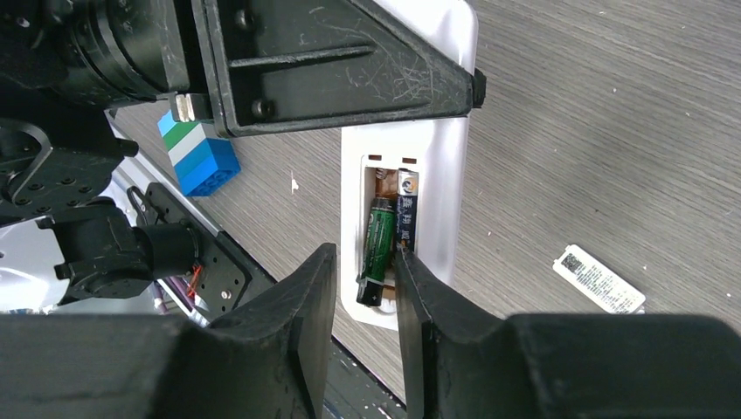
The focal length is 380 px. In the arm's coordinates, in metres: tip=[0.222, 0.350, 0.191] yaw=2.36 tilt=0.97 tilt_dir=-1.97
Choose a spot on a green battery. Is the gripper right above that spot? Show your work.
Green battery: at (378, 236)
Going straight down, the gripper lands at: (366, 252)
Gap right in the picture ≈ 0.005 m
Gap up in the picture ≈ 0.006 m
Picture right, in the arm's axes = (cos(yaw), sin(yaw)) = (cos(2.36), sin(2.36)) = (-0.710, 0.704)
Picture up, in the arm's axes = (-sin(yaw), cos(yaw)) = (-0.704, -0.710)
Move = gap right × picture right + gap up × picture up = 0.005 × (-0.710, 0.704) + 0.006 × (-0.704, -0.710) = (-0.008, -0.001) m
Target = tip + move = (0.222, 0.350) + (-0.008, -0.001) = (0.214, 0.349) m
Distance to move = √((-0.008)² + (-0.001)²) = 0.008 m
Lined up (within 0.02 m)? 0.008 < 0.02, so yes
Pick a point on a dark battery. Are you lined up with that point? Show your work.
Dark battery: at (407, 209)
Going straight down, the gripper lands at: (366, 252)
Gap right in the picture ≈ 0.017 m
Gap up in the picture ≈ 0.017 m
Picture right, in the arm's axes = (cos(yaw), sin(yaw)) = (cos(2.36), sin(2.36)) = (-0.710, 0.704)
Picture up, in the arm's axes = (-sin(yaw), cos(yaw)) = (-0.704, -0.710)
Move = gap right × picture right + gap up × picture up = 0.017 × (-0.710, 0.704) + 0.017 × (-0.704, -0.710) = (-0.024, 0.000) m
Target = tip + move = (0.222, 0.350) + (-0.024, 0.000) = (0.198, 0.350) m
Distance to move = √((-0.024)² + 0.000²) = 0.024 m
Lined up (within 0.02 m)? 0.024 ≥ 0.02, so no
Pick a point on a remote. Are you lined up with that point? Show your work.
Remote: at (444, 166)
Going straight down, the gripper lands at: (366, 252)
Gap right in the picture ≈ 0.031 m
Gap up in the picture ≈ 0.032 m
Picture right, in the arm's axes = (cos(yaw), sin(yaw)) = (cos(2.36), sin(2.36)) = (-0.710, 0.704)
Picture up, in the arm's axes = (-sin(yaw), cos(yaw)) = (-0.704, -0.710)
Move = gap right × picture right + gap up × picture up = 0.031 × (-0.710, 0.704) + 0.032 × (-0.704, -0.710) = (-0.045, -0.001) m
Target = tip + move = (0.222, 0.350) + (-0.045, -0.001) = (0.177, 0.349) m
Distance to move = √((-0.045)² + (-0.001)²) = 0.045 m
Lined up (within 0.02 m)? 0.045 ≥ 0.02, so no
